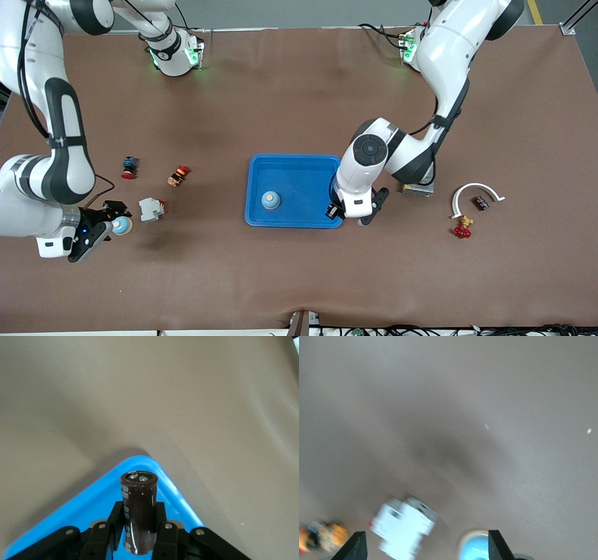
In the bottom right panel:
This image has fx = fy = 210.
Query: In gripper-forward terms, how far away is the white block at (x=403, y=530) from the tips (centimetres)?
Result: 11
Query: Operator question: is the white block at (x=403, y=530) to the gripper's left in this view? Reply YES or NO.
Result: YES
